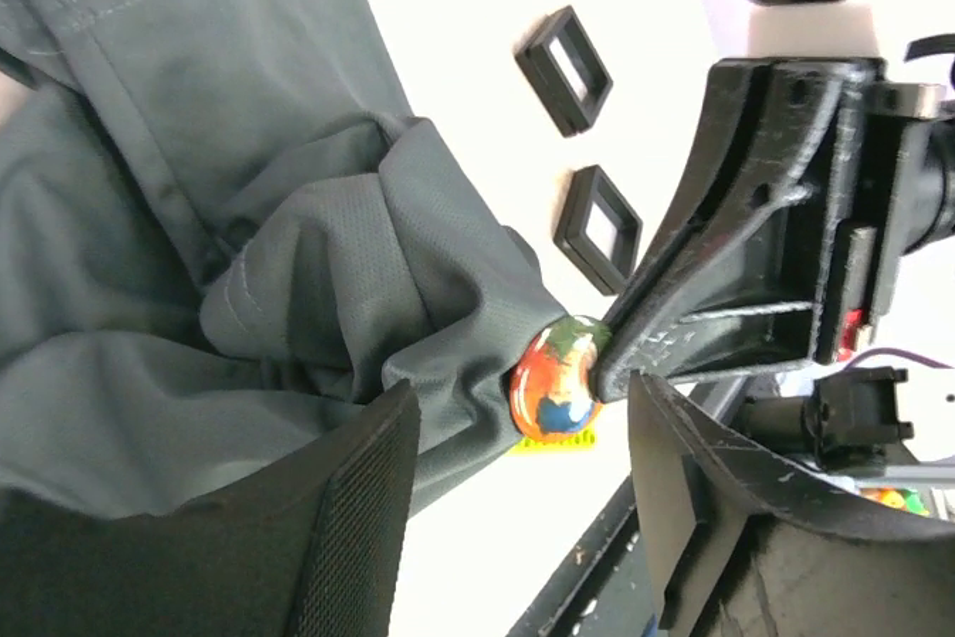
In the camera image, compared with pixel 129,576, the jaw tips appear higher.
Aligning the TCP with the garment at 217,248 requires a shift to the left.
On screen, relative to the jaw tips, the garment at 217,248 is higher.
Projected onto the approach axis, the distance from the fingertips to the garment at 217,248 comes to 8 cm.
